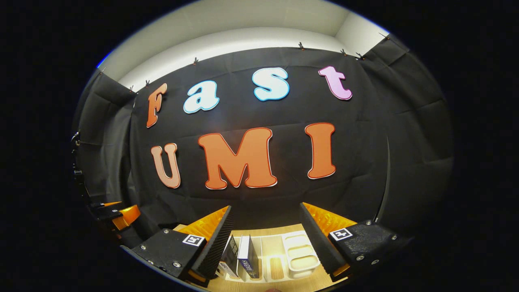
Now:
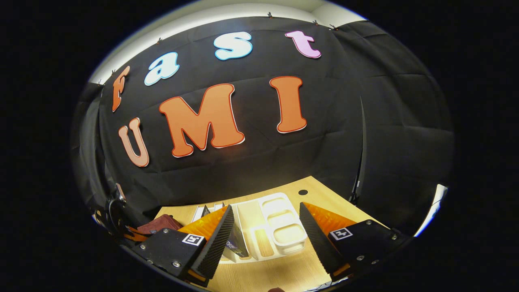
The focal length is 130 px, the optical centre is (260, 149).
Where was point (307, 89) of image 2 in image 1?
[339, 136]
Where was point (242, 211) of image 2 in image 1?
[264, 242]
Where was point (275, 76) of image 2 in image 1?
[310, 122]
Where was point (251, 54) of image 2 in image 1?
[288, 96]
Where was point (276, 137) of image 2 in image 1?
[305, 182]
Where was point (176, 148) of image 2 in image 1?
[210, 181]
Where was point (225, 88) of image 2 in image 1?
[263, 132]
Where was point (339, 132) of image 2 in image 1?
[364, 175]
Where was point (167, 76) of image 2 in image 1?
[207, 108]
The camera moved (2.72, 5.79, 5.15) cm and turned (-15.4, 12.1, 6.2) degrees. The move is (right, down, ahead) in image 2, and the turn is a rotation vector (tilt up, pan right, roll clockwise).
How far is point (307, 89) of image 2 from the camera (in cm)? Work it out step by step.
Match in image 1: (339, 136)
Lens distortion: too large to triangulate
Depth by eye ≈ 55.7 cm
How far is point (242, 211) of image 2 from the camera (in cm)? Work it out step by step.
Match in image 1: (264, 242)
Lens distortion: too large to triangulate
Depth by eye ≈ 42.7 cm
